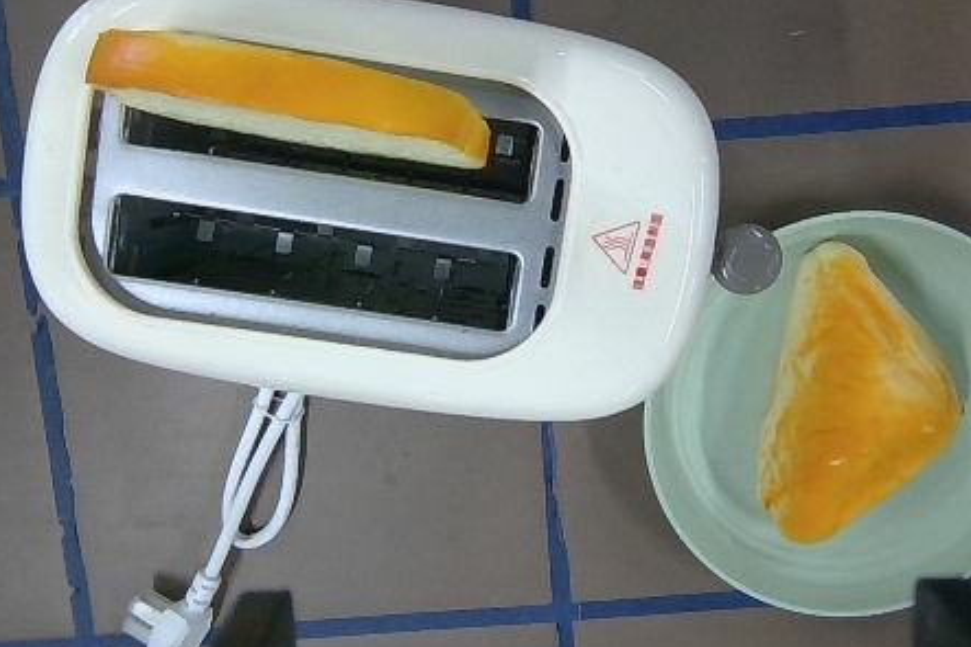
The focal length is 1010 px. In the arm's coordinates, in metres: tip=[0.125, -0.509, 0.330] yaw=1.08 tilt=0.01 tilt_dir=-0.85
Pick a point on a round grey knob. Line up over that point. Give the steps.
Round grey knob: at (748, 259)
Where the gripper would land: (564, 365)
Offset right in the image ≈ 0.065 m
Offset up in the image ≈ 0.030 m
Image right, in the arm's axes = (cos(yaw), sin(yaw)) = (cos(1.08), sin(1.08)) = (0.471, 0.882)
Image up, in the arm's axes = (-sin(yaw), cos(yaw)) = (-0.882, 0.471)
Move = offset right × image right + offset up × image up = 0.065 × (0.471, 0.882) + 0.030 × (-0.882, 0.471) = (0.004, 0.071) m
Target = tip + move = (0.125, -0.509) + (0.004, 0.071) = (0.129, -0.438) m
Distance to move = √(0.004² + 0.071²) = 0.071 m
Lined up to begin with (within 0.02 m)? 0.071 ≥ 0.02, so no
